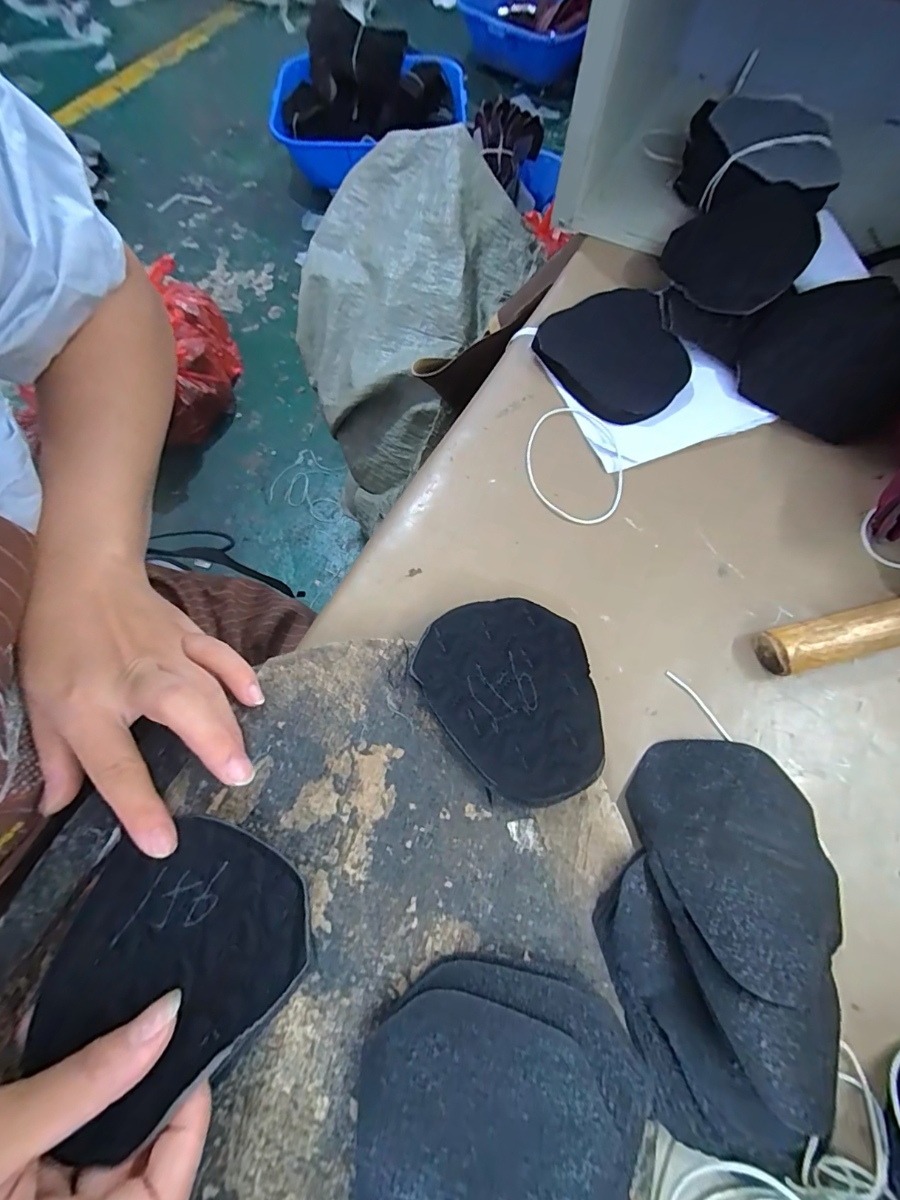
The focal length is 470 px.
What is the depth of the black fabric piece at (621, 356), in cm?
33.7
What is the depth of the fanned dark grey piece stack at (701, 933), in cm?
20.1
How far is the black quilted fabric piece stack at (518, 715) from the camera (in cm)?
24.3
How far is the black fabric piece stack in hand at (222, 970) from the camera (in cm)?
19.5
